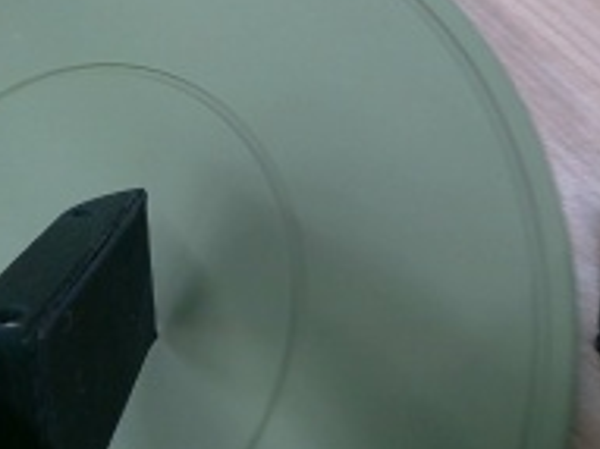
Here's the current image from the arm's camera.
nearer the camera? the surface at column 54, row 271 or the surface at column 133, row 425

surface at column 54, row 271

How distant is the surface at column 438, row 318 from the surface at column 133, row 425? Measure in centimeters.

5

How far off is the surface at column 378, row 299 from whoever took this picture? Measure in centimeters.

10

